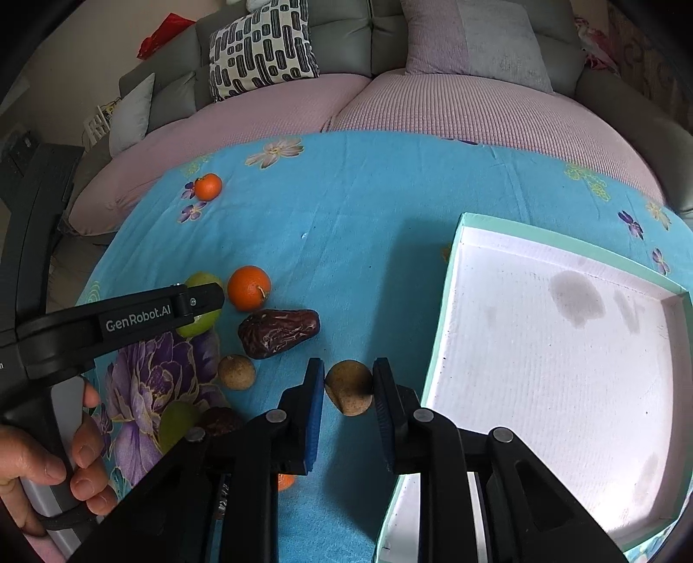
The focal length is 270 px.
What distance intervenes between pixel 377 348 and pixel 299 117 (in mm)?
488

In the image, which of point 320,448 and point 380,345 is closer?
point 320,448

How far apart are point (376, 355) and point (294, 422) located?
0.097 meters

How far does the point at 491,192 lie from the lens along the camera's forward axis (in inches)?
8.92

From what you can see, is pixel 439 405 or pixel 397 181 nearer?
pixel 439 405

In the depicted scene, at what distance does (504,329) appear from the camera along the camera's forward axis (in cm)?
15.8

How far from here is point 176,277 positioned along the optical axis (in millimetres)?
243

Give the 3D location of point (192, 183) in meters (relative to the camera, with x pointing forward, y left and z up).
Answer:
(0.341, 0.242, 0.181)

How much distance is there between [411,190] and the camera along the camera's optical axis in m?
0.243

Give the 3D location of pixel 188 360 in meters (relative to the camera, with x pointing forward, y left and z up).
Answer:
(0.190, 0.131, -0.052)

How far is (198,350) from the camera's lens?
0.194m

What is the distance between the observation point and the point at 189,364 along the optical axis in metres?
0.189

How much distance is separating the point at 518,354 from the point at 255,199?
29.9cm

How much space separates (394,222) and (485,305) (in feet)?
0.352

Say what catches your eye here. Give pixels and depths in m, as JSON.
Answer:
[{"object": "blue floral cloth", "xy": [368, 217], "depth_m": 0.235}, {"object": "white box", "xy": [451, 282], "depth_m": 0.154}, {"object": "small brown round fruit", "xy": [349, 392], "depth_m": 0.113}, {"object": "dark wrinkled date", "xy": [280, 331], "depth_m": 0.167}]

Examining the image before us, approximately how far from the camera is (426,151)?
275mm

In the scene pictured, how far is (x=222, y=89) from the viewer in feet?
1.990
